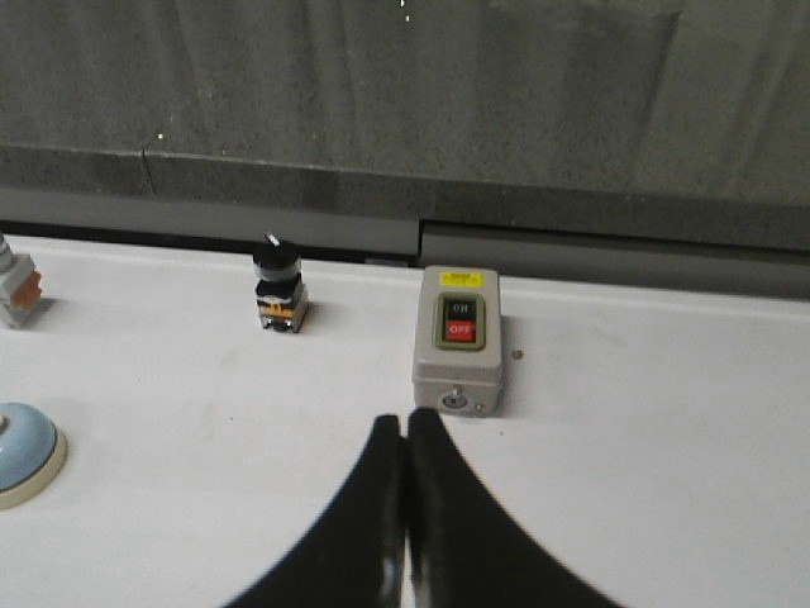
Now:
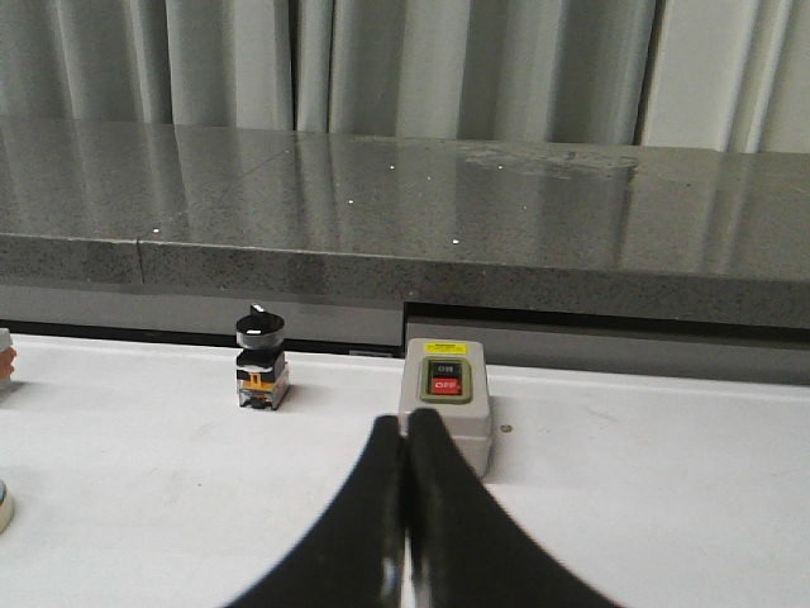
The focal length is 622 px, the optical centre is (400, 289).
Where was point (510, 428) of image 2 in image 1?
[521, 354]
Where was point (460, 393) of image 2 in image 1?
[473, 339]
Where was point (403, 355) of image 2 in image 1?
[419, 268]
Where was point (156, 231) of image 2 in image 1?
[160, 136]
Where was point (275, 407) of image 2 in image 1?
[296, 329]
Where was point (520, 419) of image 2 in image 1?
[531, 344]
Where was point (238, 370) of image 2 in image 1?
[258, 300]
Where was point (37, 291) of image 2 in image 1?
[48, 198]
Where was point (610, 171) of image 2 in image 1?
[652, 22]
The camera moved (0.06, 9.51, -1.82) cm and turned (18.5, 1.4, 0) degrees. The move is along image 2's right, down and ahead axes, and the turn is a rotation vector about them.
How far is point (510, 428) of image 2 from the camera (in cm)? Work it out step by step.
Match in image 1: (521, 354)
Lens distortion: small
Corrected for the turn = (521, 354) rotated by (-18.5, -1.4, 0) degrees = (516, 571)
Parallax in y = 571 - 428 = 143 px
Pixels from centre = 571 - 289 = 282 px
Depth = (focal length * move down - pixels from centre * move ahead) / parallax = (622 * 9.51 - 282 * (-1.82)) / 143 = (5915.22 - (-513.24)) / 143 = 6428.46 / 143 = 45.0 cm
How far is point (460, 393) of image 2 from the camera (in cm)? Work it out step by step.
Match in image 1: (473, 339)
Lens distortion: small
Corrected for the turn = (473, 339) rotated by (-18.5, -1.4, 0) degrees = (463, 554)
Parallax in y = 554 - 393 = 161 px
Pixels from centre = 554 - 289 = 265 px
Depth = (focal length * move down - pixels from centre * move ahead) / parallax = (622 * 9.51 - 265 * (-1.82)) / 161 = (5915.22 - (-482.3)) / 161 = 6397.52 / 161 = 39.7 cm
